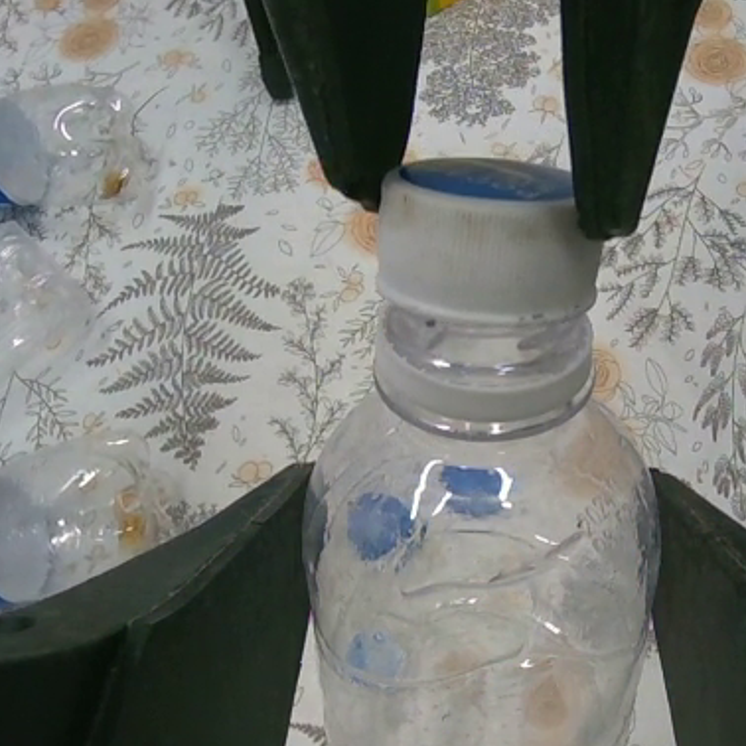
**If objects were handed over in order from the top of the image to the bottom, which of the cap seen at x=480, y=239 or the bottle seen at x=480, y=520 would be handed over first?**
The cap

**Turn the image a quarter turn counterclockwise. Which of the bottle seen at x=480, y=520 or the cap seen at x=480, y=239 would then be further right?**
The bottle

